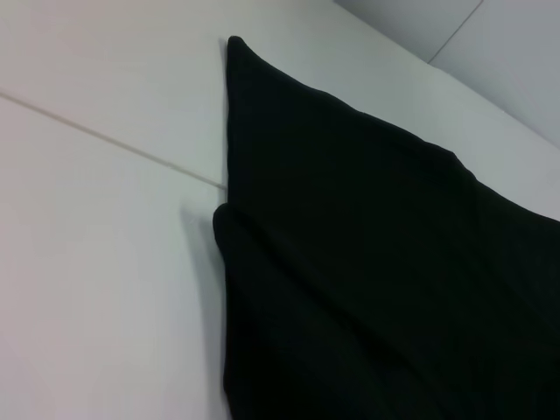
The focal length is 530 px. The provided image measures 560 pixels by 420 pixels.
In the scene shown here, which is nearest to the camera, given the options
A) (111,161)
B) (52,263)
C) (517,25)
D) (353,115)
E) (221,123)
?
(52,263)

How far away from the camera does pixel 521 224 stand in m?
0.56

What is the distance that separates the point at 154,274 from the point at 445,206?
12.42 inches

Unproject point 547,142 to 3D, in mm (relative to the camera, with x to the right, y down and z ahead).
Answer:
(511, -133, 1005)

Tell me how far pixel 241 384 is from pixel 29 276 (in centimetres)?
9.2

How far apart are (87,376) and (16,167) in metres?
0.10

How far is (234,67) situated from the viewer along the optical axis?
16.76 inches

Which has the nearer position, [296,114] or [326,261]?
[326,261]

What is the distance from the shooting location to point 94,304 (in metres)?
0.21

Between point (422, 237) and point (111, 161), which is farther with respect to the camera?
point (422, 237)

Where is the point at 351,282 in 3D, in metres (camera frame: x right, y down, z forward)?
(0.046, 0.041, 0.315)

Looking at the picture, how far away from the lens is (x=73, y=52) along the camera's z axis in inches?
12.54

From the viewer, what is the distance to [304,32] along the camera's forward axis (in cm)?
60.7

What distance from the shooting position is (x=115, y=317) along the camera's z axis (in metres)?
0.21

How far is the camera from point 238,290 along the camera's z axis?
255 millimetres

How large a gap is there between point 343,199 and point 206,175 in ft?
0.37

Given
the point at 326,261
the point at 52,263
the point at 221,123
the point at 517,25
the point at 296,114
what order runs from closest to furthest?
the point at 52,263
the point at 326,261
the point at 221,123
the point at 296,114
the point at 517,25

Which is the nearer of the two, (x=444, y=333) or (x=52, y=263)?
(x=52, y=263)

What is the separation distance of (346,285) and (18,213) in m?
0.18

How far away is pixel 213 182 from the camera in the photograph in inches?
12.21

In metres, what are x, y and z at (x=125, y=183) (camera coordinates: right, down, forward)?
(-0.074, -0.015, 0.266)

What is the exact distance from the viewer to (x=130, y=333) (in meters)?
0.21

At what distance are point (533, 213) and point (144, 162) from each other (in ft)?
1.56
